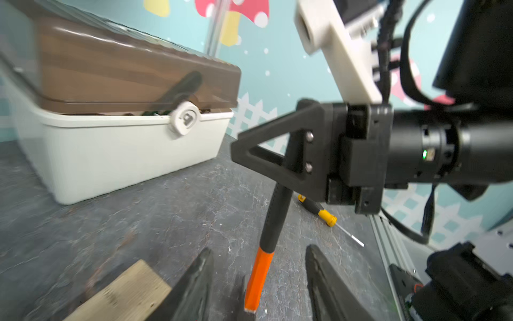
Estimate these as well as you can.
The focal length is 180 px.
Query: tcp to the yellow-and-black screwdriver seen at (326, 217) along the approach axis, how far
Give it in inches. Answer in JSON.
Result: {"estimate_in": 10.7}
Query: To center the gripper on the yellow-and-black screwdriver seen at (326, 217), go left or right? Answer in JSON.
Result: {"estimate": "right"}
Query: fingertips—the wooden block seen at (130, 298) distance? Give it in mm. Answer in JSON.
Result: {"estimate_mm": 160}
